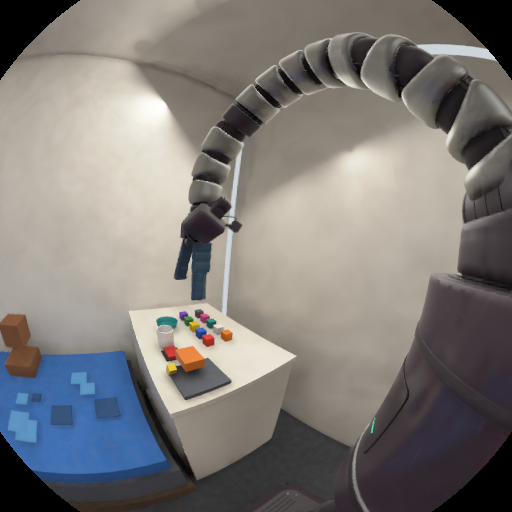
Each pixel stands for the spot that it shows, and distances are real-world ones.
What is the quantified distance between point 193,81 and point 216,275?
5.745 feet

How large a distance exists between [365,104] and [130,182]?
5.149ft

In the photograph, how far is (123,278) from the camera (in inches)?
40.03

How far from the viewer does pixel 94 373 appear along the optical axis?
2.057 feet

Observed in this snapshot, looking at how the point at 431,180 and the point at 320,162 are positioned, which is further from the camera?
the point at 320,162

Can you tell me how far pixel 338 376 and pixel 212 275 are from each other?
3.913ft

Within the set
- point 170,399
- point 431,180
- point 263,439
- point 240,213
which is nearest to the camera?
point 170,399

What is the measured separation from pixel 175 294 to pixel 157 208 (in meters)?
0.638

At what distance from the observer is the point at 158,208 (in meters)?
1.133

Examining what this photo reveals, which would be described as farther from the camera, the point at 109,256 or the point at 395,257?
the point at 109,256

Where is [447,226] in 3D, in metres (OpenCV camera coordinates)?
(0.858, -0.132, 0.515)

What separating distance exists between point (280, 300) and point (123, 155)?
4.787ft

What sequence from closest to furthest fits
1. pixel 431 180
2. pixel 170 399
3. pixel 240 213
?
1. pixel 170 399
2. pixel 431 180
3. pixel 240 213

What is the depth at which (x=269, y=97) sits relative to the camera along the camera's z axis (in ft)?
0.949

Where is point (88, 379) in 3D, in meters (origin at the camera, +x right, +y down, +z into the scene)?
(-0.915, 0.675, 0.562)

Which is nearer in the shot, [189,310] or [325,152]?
[325,152]

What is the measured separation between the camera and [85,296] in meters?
0.830

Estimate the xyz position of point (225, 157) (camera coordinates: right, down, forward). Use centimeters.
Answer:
(-6.9, -22.4, 38.2)

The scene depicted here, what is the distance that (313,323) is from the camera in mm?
1047

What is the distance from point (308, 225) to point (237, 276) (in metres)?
0.780

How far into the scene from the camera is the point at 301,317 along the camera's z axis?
1.113m

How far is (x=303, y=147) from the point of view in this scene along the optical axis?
1.100m

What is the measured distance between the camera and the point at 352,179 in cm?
87.3
